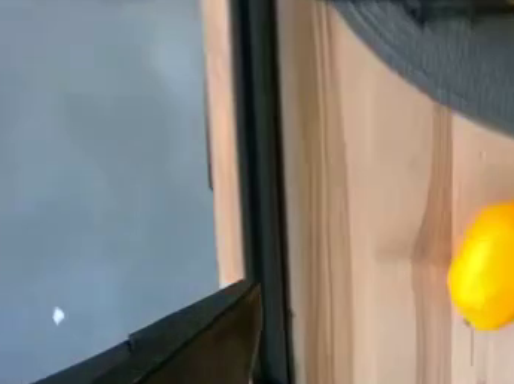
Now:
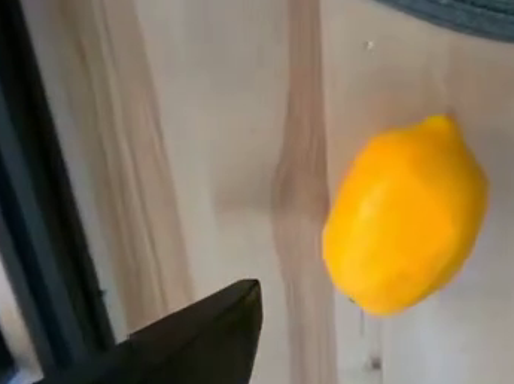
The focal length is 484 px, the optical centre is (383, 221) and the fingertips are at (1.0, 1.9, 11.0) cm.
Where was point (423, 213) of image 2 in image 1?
out of view
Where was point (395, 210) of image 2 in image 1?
[498, 248]
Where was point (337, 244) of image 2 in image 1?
[457, 274]
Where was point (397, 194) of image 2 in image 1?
[499, 238]
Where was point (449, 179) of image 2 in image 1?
out of view
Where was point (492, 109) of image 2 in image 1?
out of view
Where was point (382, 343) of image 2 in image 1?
[487, 372]
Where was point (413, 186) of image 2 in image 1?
[510, 234]
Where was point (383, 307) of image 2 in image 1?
[487, 321]
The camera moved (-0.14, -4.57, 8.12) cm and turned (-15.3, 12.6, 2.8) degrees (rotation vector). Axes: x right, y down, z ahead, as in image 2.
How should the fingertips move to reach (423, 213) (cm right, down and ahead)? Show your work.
Match in image 1: out of view, so can't triangulate
Depth ≈ 14.4 cm
Right of the camera = (x − centre x) × depth ÷ focal length = (423 − 383) × 14.4 ÷ 484 = 1.2 cm
Down from the camera = (y − centre y) × depth ÷ focal length = (213 − 221) × 14.4 ÷ 484 = -0.2 cm
From the fingertips = (right, down, depth) − fingertips = (1.2, -0.2, 14.4) − (1.0, 1.9, 11.0) = (0.2, -2.1, 3.4) cm
Between the fingers? no
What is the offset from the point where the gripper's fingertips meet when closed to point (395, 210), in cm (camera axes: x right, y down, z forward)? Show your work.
Match in image 1: (498, 248)
Lens distortion: small
Without the rotation = (498, 248) rotated by (15.3, -12.6, -2.8) degrees = (388, 115)
Parallax in y = 115 − 210 = -95 px
Pixels from centre = 115 − 221 = -106 px
Depth = (focal length × move down − pixels from centre × move ahead) ÷ parallax = (484 × (-4.57) − (-106) × 8.12) ÷ (-95) = (-2211.88 − (-860.72)) ÷ (-95) = -1351.16 ÷ (-95) = 14.2 cm
Right of the camera = (x − centre x) × depth ÷ focal length = (395 − 383) × 14.2 ÷ 484 = 0.4 cm
Down from the camera = (y − centre y) × depth ÷ focal length = (210 − 221) × 14.2 ÷ 484 = -0.3 cm
From the fingertips = (right, down, depth) − fingertips = (0.4, -0.3, 14.2) − (1.0, 1.9, 11.0) = (-0.6, -2.2, 3.2) cm
Between the fingers? no
